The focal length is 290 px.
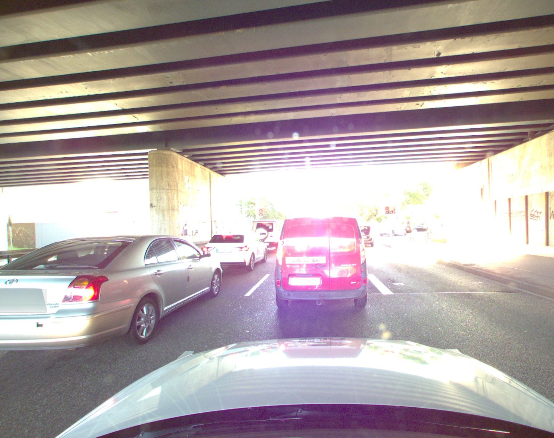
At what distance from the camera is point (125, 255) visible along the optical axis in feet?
13.6

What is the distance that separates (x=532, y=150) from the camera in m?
10.2

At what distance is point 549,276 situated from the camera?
6.30 m

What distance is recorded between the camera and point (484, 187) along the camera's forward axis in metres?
13.6

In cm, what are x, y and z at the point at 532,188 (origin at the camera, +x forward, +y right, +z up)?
(1021, 1019, 122)

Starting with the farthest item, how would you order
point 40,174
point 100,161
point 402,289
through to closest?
1. point 40,174
2. point 100,161
3. point 402,289

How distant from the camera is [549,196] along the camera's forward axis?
9402 mm

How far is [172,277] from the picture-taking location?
15.8 feet

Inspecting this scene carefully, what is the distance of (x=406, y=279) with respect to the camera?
764cm

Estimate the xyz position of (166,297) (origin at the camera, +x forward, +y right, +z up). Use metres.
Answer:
(4.64, -1.63, -1.17)

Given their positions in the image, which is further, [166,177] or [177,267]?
[166,177]

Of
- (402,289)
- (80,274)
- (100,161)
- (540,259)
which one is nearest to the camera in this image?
(80,274)

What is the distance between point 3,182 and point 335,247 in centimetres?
2777

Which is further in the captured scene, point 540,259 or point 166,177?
point 166,177

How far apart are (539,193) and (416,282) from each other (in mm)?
7363

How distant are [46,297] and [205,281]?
2926mm

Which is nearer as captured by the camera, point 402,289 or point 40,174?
point 402,289

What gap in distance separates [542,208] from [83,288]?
45.1 feet

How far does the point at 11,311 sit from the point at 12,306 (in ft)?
0.20

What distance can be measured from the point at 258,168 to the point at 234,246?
32.6ft

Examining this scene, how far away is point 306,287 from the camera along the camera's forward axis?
510 cm

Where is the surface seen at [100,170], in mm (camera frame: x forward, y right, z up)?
(20228, -10902, 2987)

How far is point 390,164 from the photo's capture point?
17.7 metres
